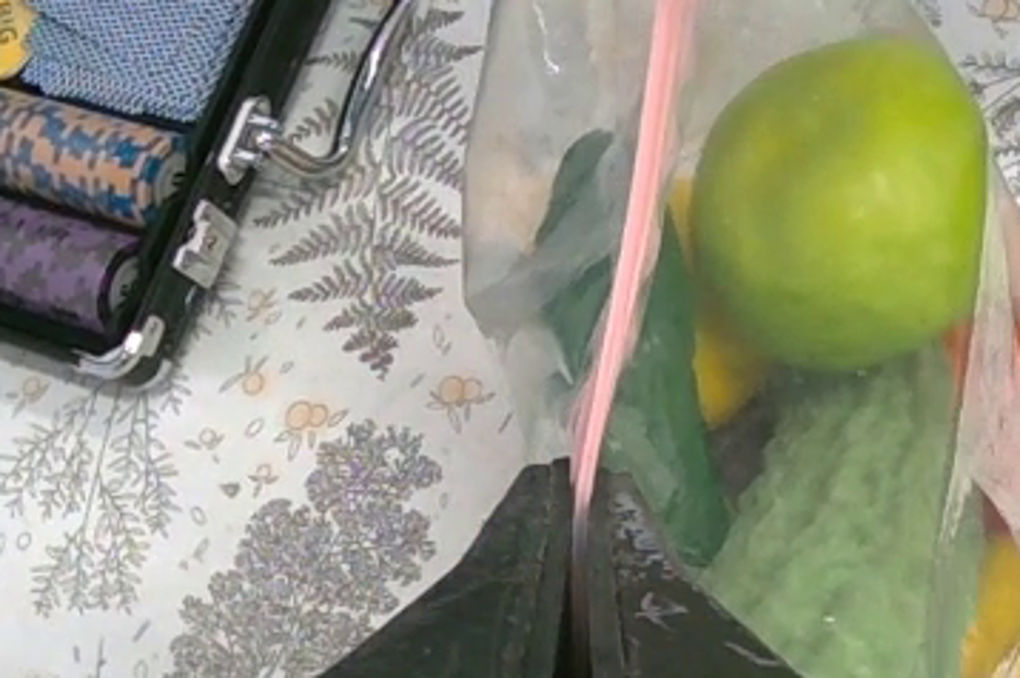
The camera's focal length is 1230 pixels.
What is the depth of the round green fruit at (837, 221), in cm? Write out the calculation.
Actual size ≈ 6.9 cm
Endpoints: (837, 44), (837, 371)
Apparent size = 371 - 44 = 327 px
Depth = focal length · actual size / apparent size = 1230 · 6.9 / 327 = 26.0 cm
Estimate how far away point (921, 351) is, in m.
0.259
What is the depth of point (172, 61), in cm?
48.9
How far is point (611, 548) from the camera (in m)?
0.114
